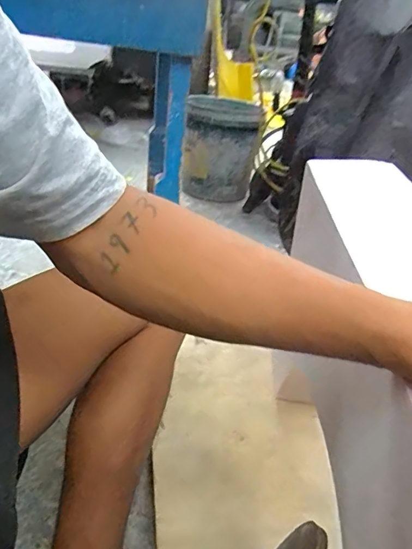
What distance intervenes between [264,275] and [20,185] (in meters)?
0.15

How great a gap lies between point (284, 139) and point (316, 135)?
485 millimetres

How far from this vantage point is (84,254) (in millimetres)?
291

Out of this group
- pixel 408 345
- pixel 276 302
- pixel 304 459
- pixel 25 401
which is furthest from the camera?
pixel 304 459

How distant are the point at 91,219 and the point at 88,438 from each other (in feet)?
1.00

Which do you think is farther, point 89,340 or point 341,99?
point 341,99

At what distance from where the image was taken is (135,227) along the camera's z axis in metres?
0.29

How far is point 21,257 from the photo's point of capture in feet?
3.78

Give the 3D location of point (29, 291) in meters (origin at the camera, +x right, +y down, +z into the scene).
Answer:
(-0.195, 0.019, 0.484)

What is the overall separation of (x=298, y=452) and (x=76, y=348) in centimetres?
40.8

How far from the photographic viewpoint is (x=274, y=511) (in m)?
0.60

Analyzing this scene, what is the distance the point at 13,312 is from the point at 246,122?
1200mm

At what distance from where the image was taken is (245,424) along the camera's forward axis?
720 mm

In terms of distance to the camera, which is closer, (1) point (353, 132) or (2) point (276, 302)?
(2) point (276, 302)

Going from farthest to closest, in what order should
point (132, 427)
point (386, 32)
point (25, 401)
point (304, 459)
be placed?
1. point (386, 32)
2. point (304, 459)
3. point (132, 427)
4. point (25, 401)

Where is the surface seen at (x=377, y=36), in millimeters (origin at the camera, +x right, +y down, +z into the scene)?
(369, -512, 946)

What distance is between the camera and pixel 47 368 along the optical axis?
43.9 cm

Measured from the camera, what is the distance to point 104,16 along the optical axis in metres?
0.86

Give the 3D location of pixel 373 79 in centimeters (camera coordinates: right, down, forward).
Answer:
(37.1, -43.3, 97.3)

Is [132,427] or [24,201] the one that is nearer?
[24,201]

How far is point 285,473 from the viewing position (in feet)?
2.12

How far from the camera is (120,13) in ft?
2.84

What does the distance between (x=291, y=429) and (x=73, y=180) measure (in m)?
0.58
